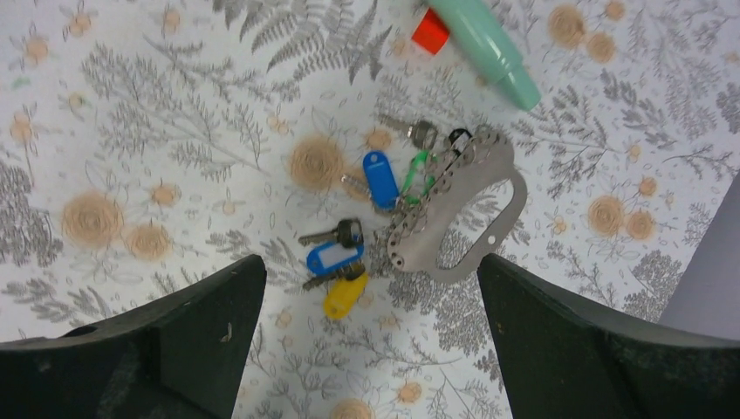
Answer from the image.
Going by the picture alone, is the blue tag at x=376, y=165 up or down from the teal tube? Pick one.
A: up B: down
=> B: down
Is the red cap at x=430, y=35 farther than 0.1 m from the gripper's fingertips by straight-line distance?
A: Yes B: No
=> A: Yes
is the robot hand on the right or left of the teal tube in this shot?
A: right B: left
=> B: left
